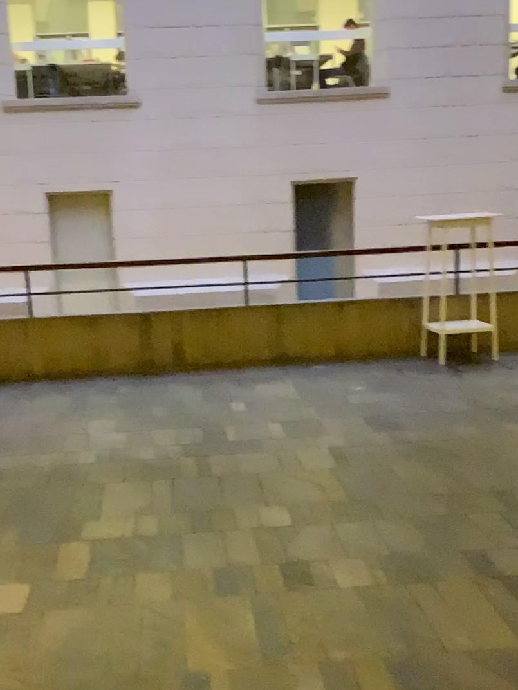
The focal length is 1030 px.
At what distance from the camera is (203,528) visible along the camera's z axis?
179 inches

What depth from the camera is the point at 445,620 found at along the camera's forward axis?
3487 millimetres

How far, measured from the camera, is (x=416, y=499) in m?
4.83

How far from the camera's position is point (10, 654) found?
3352mm

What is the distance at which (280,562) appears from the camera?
4.11 m
